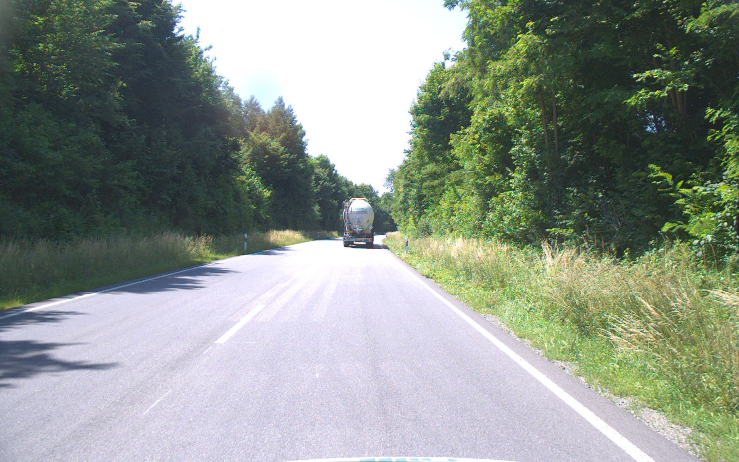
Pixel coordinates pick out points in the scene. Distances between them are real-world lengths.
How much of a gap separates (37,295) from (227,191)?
37959mm

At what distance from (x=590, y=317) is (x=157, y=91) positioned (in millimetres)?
31688

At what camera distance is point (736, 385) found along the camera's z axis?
18.4 feet

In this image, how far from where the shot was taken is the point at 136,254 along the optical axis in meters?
20.4

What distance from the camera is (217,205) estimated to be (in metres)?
47.2

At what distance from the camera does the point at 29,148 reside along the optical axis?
20232mm

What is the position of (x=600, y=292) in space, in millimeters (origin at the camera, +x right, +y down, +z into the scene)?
(3153, 865, 8706)

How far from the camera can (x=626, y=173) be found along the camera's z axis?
15755mm

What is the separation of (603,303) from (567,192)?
11.7 metres

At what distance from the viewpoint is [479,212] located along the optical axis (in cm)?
3396

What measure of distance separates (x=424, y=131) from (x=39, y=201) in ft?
94.7

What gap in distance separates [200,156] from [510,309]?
3308 cm

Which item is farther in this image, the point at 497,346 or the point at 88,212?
the point at 88,212

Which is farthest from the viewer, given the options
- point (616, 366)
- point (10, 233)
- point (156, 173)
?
point (156, 173)

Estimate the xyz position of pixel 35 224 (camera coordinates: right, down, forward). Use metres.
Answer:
(-11.04, -0.08, 20.20)

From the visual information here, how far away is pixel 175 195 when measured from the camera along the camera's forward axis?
3831cm

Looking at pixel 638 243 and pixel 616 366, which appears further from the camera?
pixel 638 243

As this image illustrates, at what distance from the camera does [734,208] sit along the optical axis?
1110 centimetres

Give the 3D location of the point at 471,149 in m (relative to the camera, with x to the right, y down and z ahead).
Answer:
(5.07, -3.90, 32.87)

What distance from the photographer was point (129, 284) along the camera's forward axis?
15.3 meters

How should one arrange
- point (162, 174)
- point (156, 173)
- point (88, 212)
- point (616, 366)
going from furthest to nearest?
1. point (162, 174)
2. point (156, 173)
3. point (88, 212)
4. point (616, 366)

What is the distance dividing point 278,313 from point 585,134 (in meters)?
11.9

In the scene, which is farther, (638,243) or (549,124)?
(549,124)
